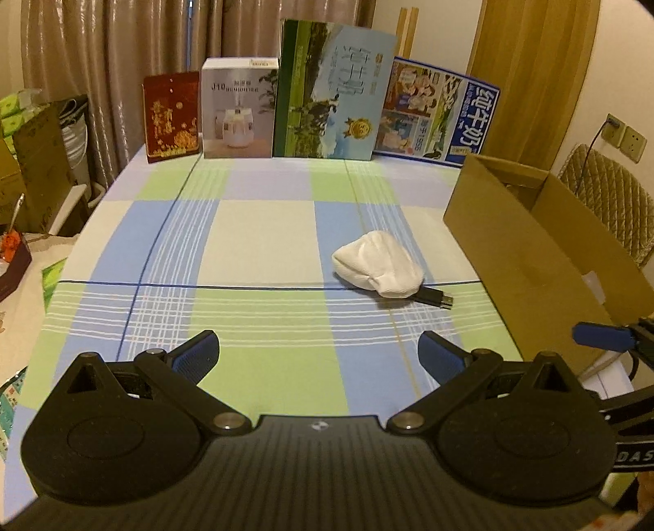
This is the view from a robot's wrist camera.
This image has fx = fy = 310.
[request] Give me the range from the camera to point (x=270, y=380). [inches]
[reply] around 10.2 inches
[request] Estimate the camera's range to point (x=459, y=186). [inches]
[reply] around 17.0 inches
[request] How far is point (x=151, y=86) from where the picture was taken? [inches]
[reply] around 16.1 inches
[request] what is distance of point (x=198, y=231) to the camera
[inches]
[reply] around 15.4 inches
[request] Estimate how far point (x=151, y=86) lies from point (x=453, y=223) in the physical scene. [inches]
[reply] around 22.2 inches
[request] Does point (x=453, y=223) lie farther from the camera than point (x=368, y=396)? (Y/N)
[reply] Y
